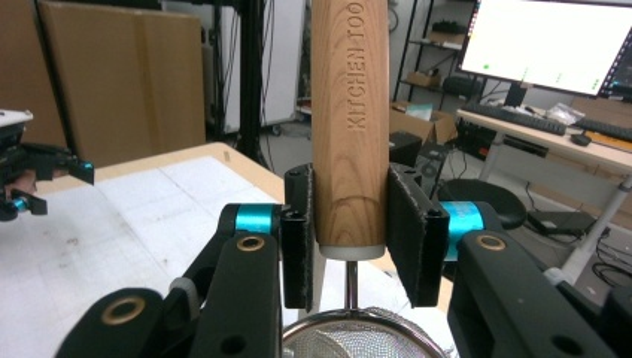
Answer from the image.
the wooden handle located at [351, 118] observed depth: 9.7 centimeters.
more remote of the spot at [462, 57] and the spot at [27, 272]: The spot at [462, 57].
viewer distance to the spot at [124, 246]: 50.9 centimeters.
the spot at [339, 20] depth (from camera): 9.4 centimeters.
